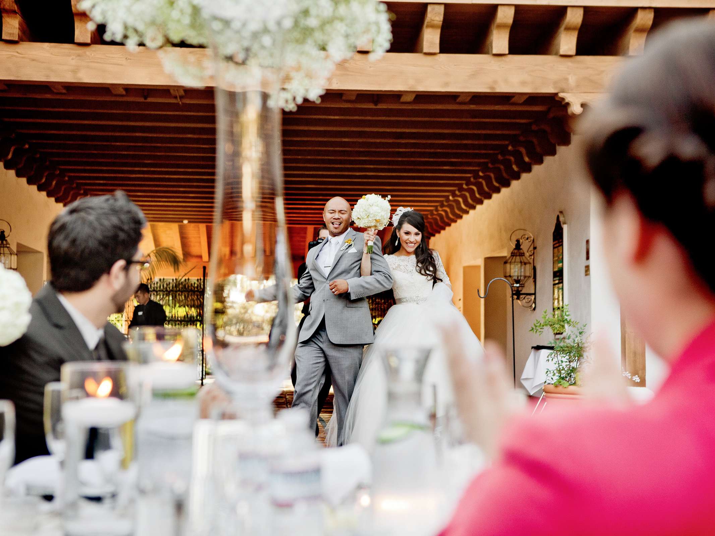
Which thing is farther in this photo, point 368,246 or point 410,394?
point 368,246

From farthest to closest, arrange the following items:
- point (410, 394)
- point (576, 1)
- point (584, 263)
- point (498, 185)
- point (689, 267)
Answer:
point (498, 185)
point (584, 263)
point (576, 1)
point (410, 394)
point (689, 267)

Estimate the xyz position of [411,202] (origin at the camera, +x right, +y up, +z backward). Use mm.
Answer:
(833, 1008, -10142)

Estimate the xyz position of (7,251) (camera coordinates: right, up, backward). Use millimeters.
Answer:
(-3861, 183, -7399)

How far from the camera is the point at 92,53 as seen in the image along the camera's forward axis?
14.8 ft

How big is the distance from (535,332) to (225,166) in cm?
508

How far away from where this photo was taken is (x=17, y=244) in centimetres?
803

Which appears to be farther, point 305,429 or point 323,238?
point 323,238

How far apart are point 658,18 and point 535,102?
1.13 meters

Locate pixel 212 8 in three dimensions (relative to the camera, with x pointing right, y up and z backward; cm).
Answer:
(-20, 36, -92)

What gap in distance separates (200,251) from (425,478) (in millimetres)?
16363

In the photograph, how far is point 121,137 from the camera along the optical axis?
266 inches

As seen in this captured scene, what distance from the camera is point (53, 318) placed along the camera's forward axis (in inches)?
55.8

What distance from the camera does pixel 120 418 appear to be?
0.84m

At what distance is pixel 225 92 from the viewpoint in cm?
99

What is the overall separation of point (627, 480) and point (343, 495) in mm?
460

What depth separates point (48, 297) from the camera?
56.9 inches

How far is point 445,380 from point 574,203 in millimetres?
3121

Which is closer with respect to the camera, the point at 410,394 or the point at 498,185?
the point at 410,394

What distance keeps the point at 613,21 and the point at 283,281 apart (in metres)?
4.66

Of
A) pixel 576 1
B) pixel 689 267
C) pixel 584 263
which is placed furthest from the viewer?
pixel 584 263

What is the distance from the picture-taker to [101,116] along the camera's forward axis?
6.03 m

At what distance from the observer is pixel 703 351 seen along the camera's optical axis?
1.68 ft
